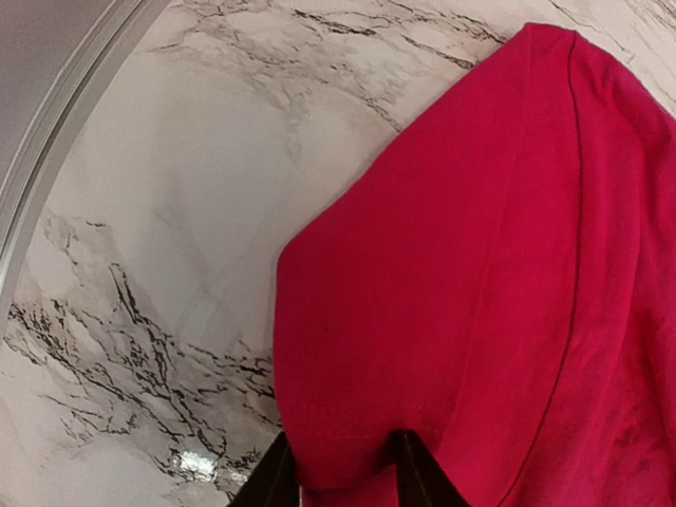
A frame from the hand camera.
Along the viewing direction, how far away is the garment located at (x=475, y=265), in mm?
104 mm
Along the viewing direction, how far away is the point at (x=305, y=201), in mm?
106 mm
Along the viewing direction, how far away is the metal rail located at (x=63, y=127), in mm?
99 mm
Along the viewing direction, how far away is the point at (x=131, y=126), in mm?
101 mm
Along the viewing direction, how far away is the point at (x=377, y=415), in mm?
96 mm
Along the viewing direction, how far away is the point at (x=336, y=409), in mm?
95 mm
